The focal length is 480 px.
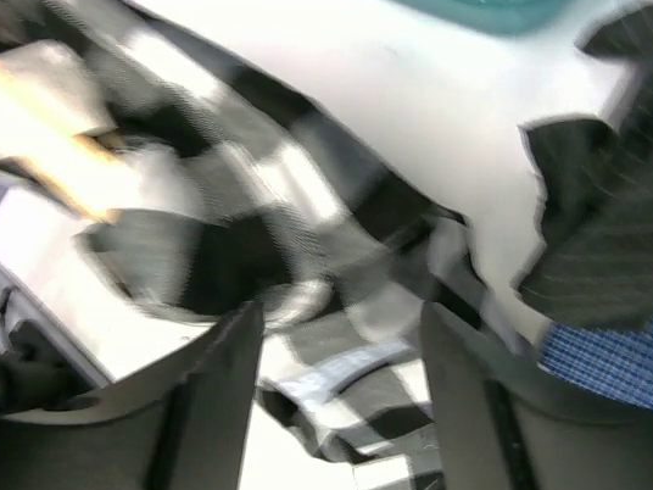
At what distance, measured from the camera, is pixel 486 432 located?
80 millimetres

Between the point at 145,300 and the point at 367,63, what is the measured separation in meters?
0.36

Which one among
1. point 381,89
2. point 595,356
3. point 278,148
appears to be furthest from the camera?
point 381,89

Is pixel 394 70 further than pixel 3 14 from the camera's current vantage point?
Yes

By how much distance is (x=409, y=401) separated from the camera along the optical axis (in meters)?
0.30

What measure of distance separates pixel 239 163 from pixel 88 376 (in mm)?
410

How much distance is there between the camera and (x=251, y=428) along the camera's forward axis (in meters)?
0.42

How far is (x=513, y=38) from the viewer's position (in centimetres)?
41.7

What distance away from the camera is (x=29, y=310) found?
1.873ft

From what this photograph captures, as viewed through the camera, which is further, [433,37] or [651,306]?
[433,37]

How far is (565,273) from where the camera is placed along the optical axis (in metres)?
0.23

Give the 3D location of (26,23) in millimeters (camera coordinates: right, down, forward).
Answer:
(-135, -100, 219)

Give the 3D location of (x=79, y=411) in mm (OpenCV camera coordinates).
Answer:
(-35, 23, 68)

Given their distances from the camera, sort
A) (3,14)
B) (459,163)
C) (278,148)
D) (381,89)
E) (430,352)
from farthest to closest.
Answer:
(381,89)
(459,163)
(3,14)
(278,148)
(430,352)

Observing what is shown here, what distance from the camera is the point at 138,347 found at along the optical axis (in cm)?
49.8

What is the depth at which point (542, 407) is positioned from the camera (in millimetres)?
66

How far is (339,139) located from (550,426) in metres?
0.16

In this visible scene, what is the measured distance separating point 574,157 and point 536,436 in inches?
11.43

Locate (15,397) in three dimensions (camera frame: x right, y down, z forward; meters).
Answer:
(-0.290, 0.143, 0.451)

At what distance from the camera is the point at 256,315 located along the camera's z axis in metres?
0.14

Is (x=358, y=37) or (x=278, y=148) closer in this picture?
(x=278, y=148)

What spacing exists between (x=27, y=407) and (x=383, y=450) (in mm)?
349

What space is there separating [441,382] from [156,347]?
42.8 cm
